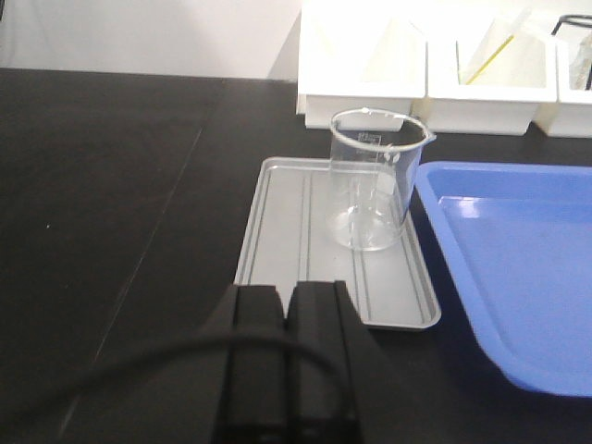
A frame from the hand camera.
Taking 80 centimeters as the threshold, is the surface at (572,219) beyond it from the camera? no
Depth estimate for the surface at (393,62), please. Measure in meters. 0.652 meters
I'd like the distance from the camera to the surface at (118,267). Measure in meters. 0.359 meters
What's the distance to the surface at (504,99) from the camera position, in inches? 22.0 inches
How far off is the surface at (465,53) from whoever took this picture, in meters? 0.741 meters
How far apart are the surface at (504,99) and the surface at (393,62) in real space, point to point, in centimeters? 16.4 centimeters
